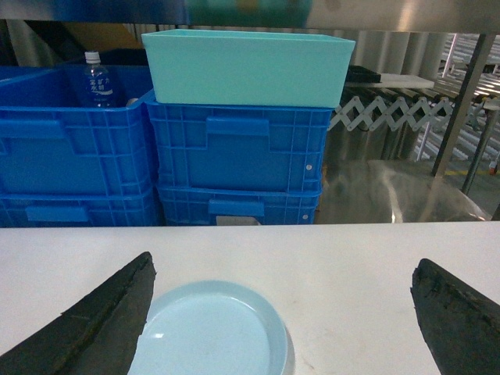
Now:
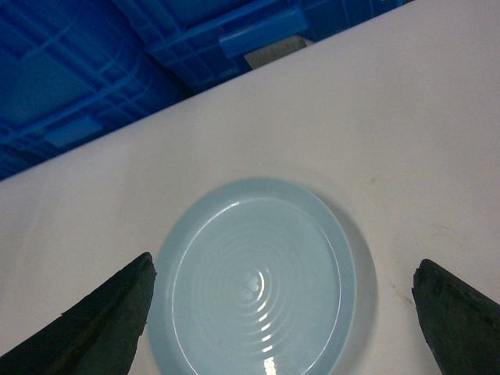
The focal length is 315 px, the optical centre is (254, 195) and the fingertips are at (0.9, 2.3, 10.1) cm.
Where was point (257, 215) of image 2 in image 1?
[216, 306]
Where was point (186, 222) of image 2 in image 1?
[160, 301]
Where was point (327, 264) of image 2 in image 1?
[265, 342]
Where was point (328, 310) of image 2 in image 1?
[262, 371]
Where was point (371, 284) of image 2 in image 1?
[291, 357]
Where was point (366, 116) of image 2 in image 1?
[292, 269]
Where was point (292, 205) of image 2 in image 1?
[243, 304]
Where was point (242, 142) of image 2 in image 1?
[210, 262]
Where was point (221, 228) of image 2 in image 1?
[186, 311]
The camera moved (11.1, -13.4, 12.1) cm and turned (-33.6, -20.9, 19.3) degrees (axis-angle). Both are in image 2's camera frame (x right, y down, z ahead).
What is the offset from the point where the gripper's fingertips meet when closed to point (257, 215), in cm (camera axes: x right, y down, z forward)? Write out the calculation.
Match in image 1: (216, 306)
Lens distortion: small
Corrected for the turn = (216, 306) rotated by (33.6, 20.9, -19.3) degrees = (341, 103)
Parallax in y = 103 - 215 = -112 px
Pixels from centre = 103 - 195 = -92 px
Depth = (focal length * move down - pixels from centre * move ahead) / parallax = (315 * (-13.4) - (-92) * 12.1) / (-112) = (-4221 - (-1113.2)) / (-112) = -3107.8 / (-112) = 27.7 cm
Right of the camera = (x - centre x) * depth / focal length = (257 - 254) * 27.7 / 315 = 0.3 cm
Down from the camera = (y - centre y) * depth / focal length = (215 - 195) * 27.7 / 315 = 1.8 cm
Offset = (right, down, depth) - fingertips = (0.3, 1.8, 27.7) - (0.9, 2.3, 10.1) = (-0.6, -0.5, 17.6) cm
If I closed now, would that point be between the fingertips? no
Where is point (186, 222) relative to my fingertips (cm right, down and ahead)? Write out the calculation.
Match in image 1: (160, 301)
Lens distortion: small
Corrected for the turn = (160, 301) rotated by (33.6, 20.9, -19.3) degrees = (287, 116)
Parallax in y = 116 - 222 = -106 px
Pixels from centre = 116 - 195 = -79 px
Depth = (focal length * move down - pixels from centre * move ahead) / parallax = (315 * (-13.4) - (-79) * 12.1) / (-106) = (-4221 - (-955.9)) / (-106) = -3265.1 / (-106) = 30.8 cm
Right of the camera = (x - centre x) * depth / focal length = (186 - 254) * 30.8 / 315 = -6.6 cm
Down from the camera = (y - centre y) * depth / focal length = (222 - 195) * 30.8 / 315 = 2.6 cm
Offset = (right, down, depth) - fingertips = (-6.6, 2.6, 30.8) - (0.9, 2.3, 10.1) = (-7.5, 0.3, 20.7) cm
If I closed now, would that point be between the fingertips? no
